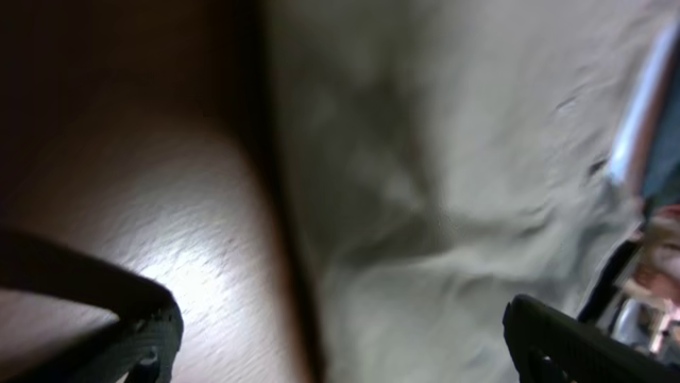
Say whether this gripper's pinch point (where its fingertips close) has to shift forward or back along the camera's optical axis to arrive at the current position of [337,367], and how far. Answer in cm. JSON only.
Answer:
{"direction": "forward", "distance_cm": 5.2}

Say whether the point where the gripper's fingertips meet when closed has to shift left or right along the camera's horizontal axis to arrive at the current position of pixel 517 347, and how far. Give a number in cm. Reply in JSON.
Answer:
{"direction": "right", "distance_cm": 4.6}

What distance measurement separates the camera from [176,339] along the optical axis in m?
0.094

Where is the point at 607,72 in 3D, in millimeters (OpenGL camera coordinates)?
(190, 86, -246)

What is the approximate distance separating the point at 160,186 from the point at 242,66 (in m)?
0.036

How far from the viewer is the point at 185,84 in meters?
0.081

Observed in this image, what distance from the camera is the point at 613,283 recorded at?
0.446m

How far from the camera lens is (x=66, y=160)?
71 millimetres

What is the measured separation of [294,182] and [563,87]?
188 mm

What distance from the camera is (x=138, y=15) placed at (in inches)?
2.80

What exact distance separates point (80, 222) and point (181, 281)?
2.9cm

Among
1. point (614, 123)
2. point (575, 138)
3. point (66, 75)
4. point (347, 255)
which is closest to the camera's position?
point (66, 75)

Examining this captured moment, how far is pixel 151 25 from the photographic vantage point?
2.87 inches

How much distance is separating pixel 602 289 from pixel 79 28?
555mm

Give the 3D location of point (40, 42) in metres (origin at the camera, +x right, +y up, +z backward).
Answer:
(-0.056, 0.028, -0.063)

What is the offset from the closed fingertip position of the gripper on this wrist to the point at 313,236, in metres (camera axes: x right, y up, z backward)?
(-0.009, 0.019, -0.022)

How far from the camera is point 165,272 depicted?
0.300 ft

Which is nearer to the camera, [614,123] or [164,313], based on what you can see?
[164,313]

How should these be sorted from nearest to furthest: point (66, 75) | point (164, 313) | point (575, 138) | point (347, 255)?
point (66, 75) < point (164, 313) < point (347, 255) < point (575, 138)

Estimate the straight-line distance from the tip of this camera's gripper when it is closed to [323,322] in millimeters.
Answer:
44

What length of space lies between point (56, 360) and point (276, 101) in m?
0.073

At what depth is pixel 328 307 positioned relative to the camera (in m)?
0.132

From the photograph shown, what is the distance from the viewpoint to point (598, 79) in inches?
9.38

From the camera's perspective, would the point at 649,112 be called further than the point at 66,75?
Yes

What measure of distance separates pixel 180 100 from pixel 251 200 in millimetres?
34

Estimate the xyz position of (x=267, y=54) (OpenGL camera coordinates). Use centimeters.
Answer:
(-2.0, 3.6, -9.1)
